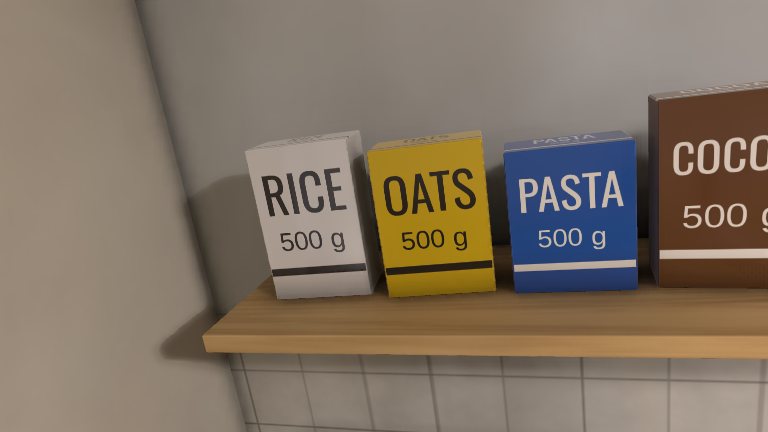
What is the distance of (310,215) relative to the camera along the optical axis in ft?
1.71

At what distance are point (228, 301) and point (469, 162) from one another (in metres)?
0.47

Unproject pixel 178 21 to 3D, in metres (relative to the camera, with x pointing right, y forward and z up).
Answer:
(-0.265, 0.644, 0.251)

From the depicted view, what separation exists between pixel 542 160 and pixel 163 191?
499 mm

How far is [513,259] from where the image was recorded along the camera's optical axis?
18.84 inches

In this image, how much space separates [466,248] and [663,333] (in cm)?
18.1

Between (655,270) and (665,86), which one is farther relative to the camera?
(665,86)

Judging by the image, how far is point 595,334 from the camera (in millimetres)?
400

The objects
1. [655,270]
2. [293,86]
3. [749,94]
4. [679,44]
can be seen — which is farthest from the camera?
[293,86]

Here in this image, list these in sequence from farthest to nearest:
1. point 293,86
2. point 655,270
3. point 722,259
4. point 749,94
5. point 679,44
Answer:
point 293,86, point 679,44, point 655,270, point 722,259, point 749,94

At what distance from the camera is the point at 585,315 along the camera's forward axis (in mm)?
430

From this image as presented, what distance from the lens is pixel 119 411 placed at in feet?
1.92

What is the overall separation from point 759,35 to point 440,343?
1.432 ft

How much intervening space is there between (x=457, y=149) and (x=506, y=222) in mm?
184

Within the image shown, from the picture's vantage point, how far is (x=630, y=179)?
0.43 meters

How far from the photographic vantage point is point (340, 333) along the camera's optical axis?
464 millimetres

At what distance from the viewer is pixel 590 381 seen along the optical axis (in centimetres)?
64.7

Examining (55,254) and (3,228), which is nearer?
(3,228)

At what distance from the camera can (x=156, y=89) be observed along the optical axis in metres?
0.68

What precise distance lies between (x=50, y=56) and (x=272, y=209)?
0.938 feet

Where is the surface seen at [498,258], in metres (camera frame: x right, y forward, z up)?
(0.134, 0.582, -0.050)

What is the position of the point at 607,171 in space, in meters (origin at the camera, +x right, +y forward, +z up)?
(0.195, 0.435, 0.039)

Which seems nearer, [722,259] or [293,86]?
[722,259]
